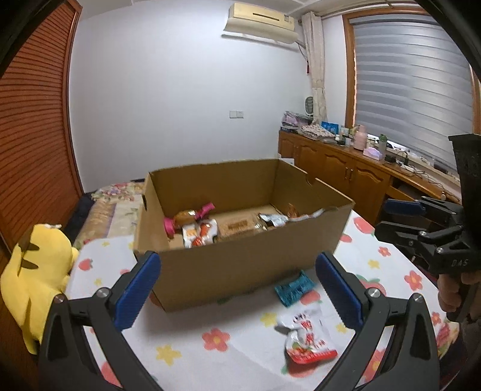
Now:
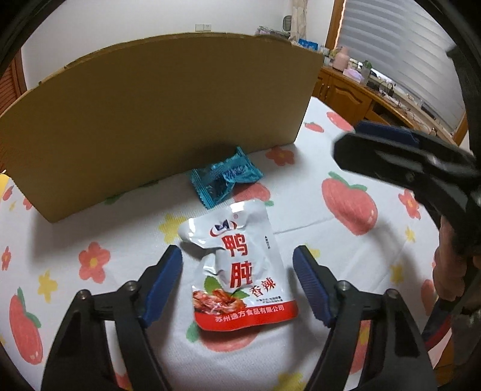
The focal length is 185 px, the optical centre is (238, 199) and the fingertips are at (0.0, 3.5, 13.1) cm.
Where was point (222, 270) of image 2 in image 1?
[301, 337]
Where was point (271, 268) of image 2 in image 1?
[323, 335]
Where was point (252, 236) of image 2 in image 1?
[313, 321]
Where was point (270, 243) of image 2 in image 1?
[322, 323]
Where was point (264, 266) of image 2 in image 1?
[319, 334]
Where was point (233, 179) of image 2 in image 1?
[301, 290]
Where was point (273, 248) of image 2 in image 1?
[323, 325]
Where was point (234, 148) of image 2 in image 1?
[299, 270]
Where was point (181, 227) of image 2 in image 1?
[277, 319]
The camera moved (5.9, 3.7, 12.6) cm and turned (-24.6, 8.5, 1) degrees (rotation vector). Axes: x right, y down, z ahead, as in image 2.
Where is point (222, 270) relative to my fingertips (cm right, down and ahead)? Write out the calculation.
In image 1: (301, 337)
Lens distortion: too large to triangulate
Estimated depth ≈ 11.1 cm
Right of the camera ≈ -1.0 cm
Down from the camera ≈ 4.5 cm
Offset = (right, down, depth) - fingertips = (-1.0, 4.5, 11.1) - (0.0, 3.5, 13.1) = (-1.0, 1.0, -2.0) cm
Would the fingertips close on that exact spot? yes
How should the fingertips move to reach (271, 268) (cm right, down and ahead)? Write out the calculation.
In image 1: (323, 335)
Lens distortion: too large to triangulate
Estimated depth ≈ 12.1 cm
Right of the camera ≈ 2.3 cm
Down from the camera ≈ 4.8 cm
Offset = (right, down, depth) - fingertips = (2.3, 4.8, 12.1) - (0.0, 3.5, 13.1) = (2.3, 1.3, -1.0) cm
Would the fingertips close on that exact spot? maybe
